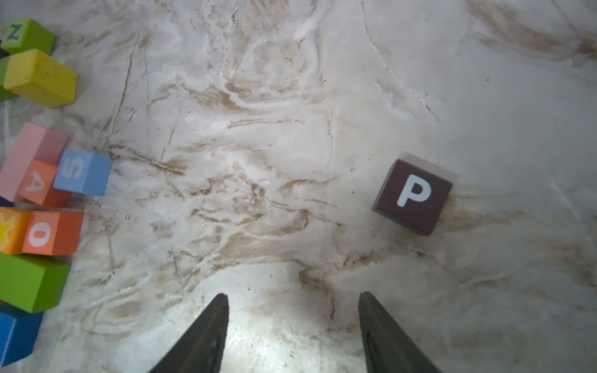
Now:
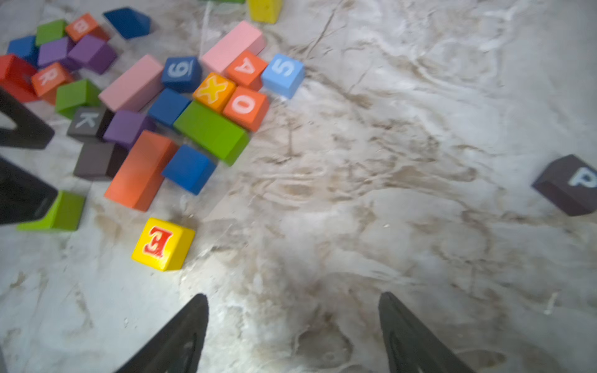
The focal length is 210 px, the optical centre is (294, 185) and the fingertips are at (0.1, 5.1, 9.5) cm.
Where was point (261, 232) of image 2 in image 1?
out of view
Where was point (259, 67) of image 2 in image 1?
[49, 178]
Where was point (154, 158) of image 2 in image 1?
out of view
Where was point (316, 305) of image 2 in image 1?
out of view
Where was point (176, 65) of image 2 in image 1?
out of view
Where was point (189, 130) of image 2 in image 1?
out of view
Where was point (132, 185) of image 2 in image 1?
out of view
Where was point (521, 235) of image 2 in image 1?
[368, 279]
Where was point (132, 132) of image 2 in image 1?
out of view
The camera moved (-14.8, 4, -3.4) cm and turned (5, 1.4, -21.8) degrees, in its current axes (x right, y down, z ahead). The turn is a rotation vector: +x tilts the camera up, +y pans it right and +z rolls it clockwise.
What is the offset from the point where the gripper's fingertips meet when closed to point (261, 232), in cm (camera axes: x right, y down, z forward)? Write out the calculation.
Match in image 1: out of view, so can't triangulate
Depth by eye ≈ 16.3 cm
Right of the camera ≈ -2.5 cm
Down from the camera ≈ 3.5 cm
From the fingertips = (right, down, depth) - fingertips = (-2.5, 3.5, 16.3) - (0.1, 5.1, 9.5) = (-2.6, -1.6, 6.8) cm
Between the fingers? no
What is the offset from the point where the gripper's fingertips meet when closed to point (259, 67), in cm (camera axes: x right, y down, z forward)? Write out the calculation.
Match in image 1: (49, 178)
Lens distortion: small
With the camera's turn undone = (49, 178) rotated by (-5, -1.4, 21.8) degrees = (58, 104)
Parallax in x = 58 - 259 = -201 px
Pixels from centre = 58 - 294 = -236 px
Depth = (focal length · move right - pixels from centre · move ahead) / parallax = (210 · (-14.8) - (-236) · (-3.4)) / (-201) = (-3108 - 802.4) / (-201) = -3910.4 / (-201) = 19.5 cm
Right of the camera ≈ -3.2 cm
Down from the camera ≈ -10.2 cm
From the fingertips = (right, down, depth) - fingertips = (-3.2, -10.2, 19.5) - (0.1, 5.1, 9.5) = (-3.3, -15.3, 10.0) cm
Between the fingers? no
